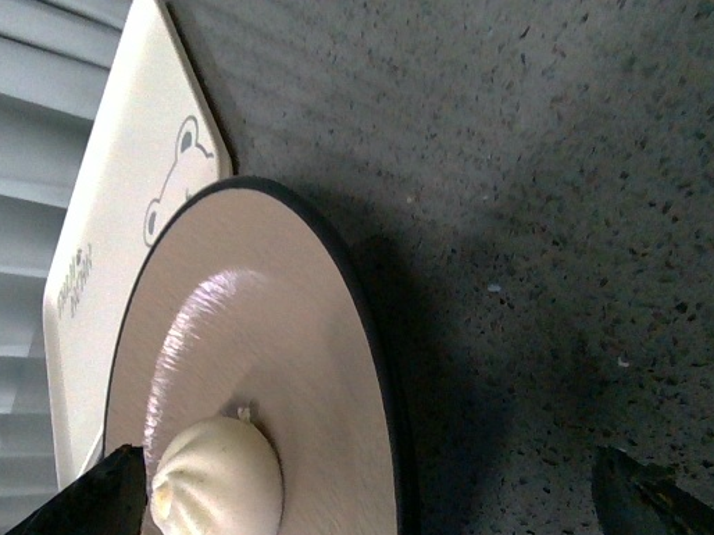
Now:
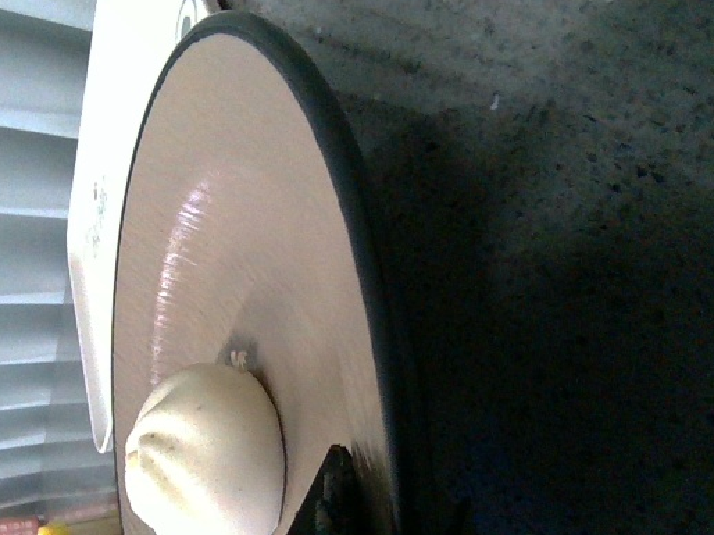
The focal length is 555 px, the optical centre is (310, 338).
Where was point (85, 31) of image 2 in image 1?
[86, 119]
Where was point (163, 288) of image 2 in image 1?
[165, 355]
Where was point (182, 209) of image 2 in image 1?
[193, 293]
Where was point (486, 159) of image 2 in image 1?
[417, 283]
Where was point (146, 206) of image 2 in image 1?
[158, 288]
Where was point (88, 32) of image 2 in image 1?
[88, 120]
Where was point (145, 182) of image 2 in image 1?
[160, 271]
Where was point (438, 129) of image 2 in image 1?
[386, 259]
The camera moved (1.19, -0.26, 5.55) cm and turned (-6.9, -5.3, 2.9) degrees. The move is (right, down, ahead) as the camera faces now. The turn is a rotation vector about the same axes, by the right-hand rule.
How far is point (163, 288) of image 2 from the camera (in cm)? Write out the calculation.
Same point in image 1: (165, 355)
Lens distortion: small
Corrected for the turn = (165, 355) rotated by (6.9, 5.3, -2.9) degrees = (218, 294)
Disparity in x = 218 - 163 = 55 px
Pixels from centre = 218 - 310 = -92 px
Depth = (focal length × move right - pixels from centre × move ahead) / disparity = (555 × 1.19 - (-92) × 5.55) / 55 = (660.45 - (-510.6)) / 55 = 1171.05 / 55 = 21.3 cm
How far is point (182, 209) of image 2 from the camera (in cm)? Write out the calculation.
Same point in image 1: (193, 293)
Lens distortion: small
Corrected for the turn = (193, 293) rotated by (6.9, 5.3, -2.9) degrees = (240, 231)
Disparity in x = 240 - 182 = 58 px
Pixels from centre = 240 - 310 = -70 px
Depth = (focal length × move right - pixels from centre × move ahead) / disparity = (555 × 1.19 - (-70) × 5.55) / 58 = (660.45 - (-388.5)) / 58 = 1048.95 / 58 = 18.1 cm
